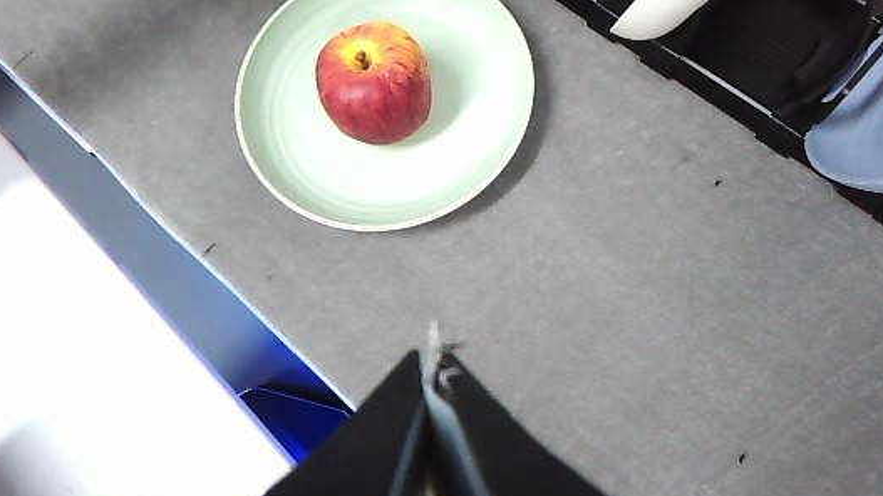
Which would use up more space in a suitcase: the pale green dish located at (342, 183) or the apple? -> The pale green dish.
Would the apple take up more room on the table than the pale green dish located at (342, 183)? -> No.
